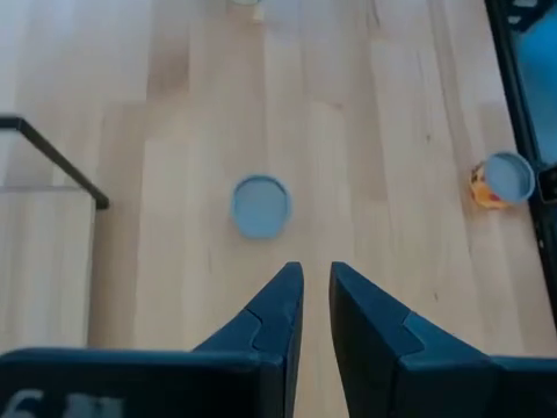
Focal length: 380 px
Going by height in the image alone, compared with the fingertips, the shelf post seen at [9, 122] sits higher.
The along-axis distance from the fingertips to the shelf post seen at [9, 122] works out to 14.1 centimeters.
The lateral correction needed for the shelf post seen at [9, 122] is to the left.
